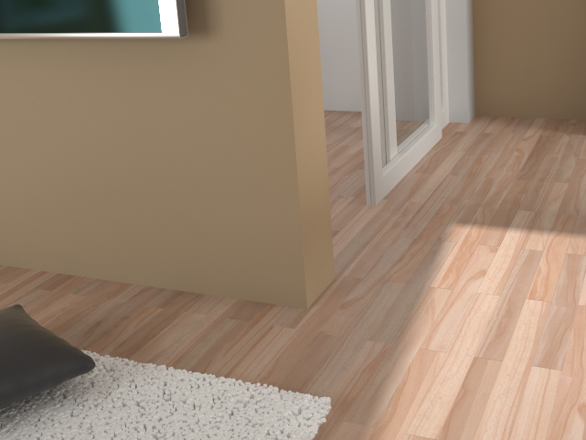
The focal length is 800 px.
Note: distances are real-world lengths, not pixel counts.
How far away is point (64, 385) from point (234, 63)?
1.11 meters

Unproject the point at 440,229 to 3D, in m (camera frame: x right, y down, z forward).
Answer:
(0.62, 0.04, 3.44)

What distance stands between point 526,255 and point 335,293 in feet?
2.53

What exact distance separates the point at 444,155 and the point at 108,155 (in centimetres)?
208

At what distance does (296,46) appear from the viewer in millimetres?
2597

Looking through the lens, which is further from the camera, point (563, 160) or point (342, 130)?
point (342, 130)

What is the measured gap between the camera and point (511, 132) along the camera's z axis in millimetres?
4745

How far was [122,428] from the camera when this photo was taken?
7.39 feet

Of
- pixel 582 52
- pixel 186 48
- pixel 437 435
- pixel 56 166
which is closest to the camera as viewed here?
pixel 437 435

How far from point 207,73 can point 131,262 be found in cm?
85

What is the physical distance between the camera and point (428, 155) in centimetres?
442

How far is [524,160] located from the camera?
4221 mm

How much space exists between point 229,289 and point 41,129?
3.12ft

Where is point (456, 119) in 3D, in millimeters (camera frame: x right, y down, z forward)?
(1038, -633, 5035)

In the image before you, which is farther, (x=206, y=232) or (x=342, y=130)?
(x=342, y=130)

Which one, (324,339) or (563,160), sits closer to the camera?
(324,339)

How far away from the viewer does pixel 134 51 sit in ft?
9.18

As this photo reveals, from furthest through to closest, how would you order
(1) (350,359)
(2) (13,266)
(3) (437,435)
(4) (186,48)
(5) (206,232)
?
(2) (13,266), (5) (206,232), (4) (186,48), (1) (350,359), (3) (437,435)

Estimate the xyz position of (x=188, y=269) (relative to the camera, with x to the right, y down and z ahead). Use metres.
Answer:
(-0.38, 0.18, 3.03)

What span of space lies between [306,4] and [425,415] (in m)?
1.34

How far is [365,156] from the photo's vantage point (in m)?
3.69

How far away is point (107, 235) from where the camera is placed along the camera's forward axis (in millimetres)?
3148

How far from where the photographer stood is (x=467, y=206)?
12.0 ft
